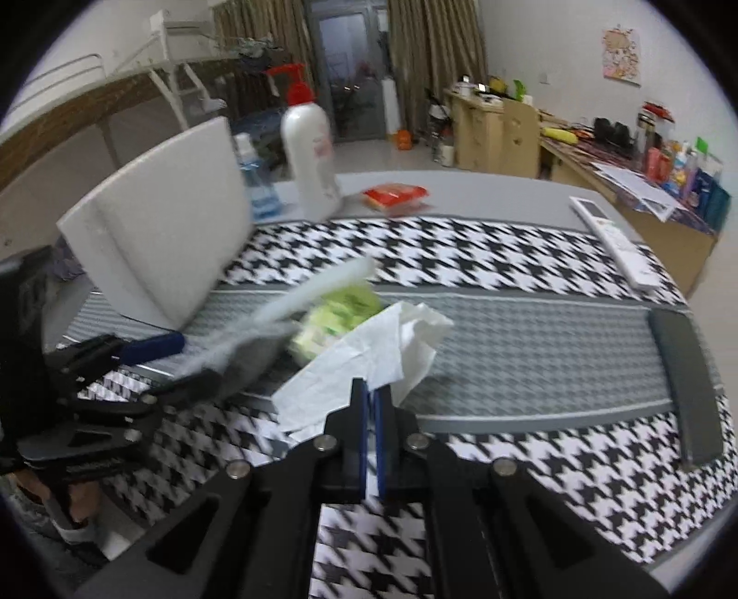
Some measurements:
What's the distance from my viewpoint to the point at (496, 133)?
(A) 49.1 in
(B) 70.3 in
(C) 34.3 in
A

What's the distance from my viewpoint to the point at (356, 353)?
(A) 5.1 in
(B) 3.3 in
A

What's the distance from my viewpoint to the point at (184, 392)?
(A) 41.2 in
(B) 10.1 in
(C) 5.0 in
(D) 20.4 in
C

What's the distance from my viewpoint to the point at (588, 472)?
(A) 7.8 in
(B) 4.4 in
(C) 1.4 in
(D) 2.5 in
B

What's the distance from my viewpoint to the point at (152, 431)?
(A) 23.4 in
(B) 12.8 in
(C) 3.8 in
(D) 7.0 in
C

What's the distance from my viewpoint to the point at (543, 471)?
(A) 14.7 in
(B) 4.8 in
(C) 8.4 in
B

